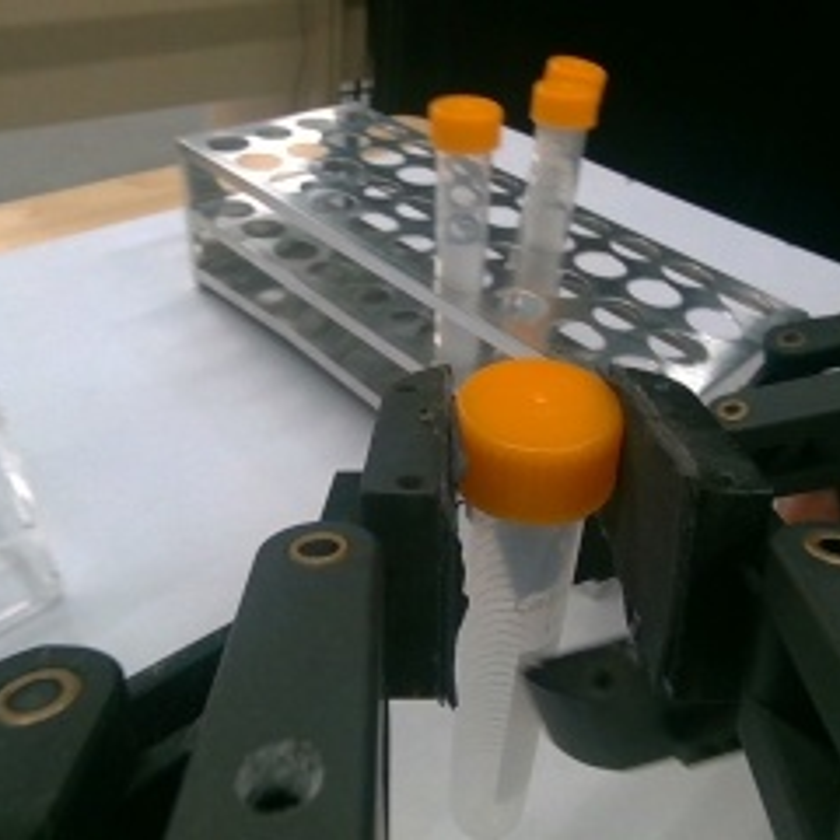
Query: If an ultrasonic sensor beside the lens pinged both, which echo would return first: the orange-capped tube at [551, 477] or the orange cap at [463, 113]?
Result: the orange-capped tube
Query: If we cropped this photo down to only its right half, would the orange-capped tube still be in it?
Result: yes
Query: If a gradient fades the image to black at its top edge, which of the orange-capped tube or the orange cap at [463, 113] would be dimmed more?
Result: the orange cap
